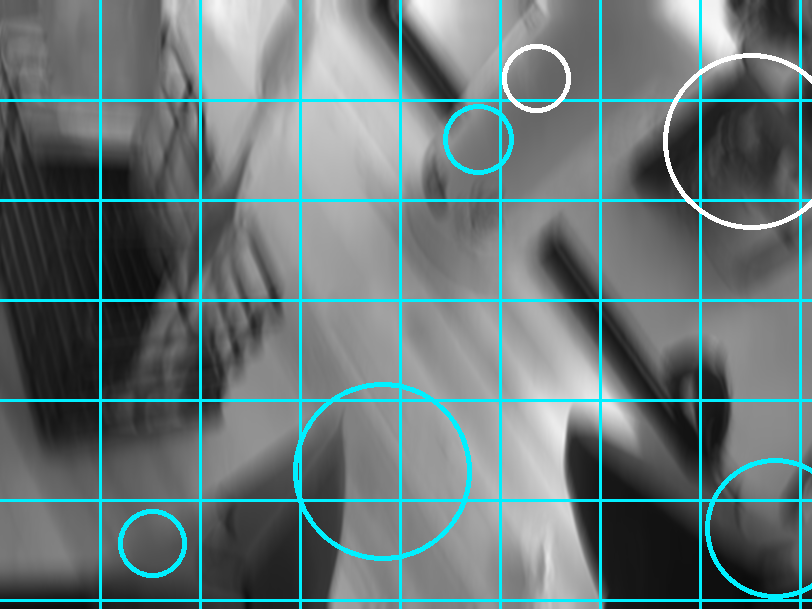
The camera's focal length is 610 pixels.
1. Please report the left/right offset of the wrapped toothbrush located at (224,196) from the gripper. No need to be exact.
8 centimetres to the left or so.
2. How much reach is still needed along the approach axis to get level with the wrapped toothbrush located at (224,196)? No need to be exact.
Estimated 12 centimetres.
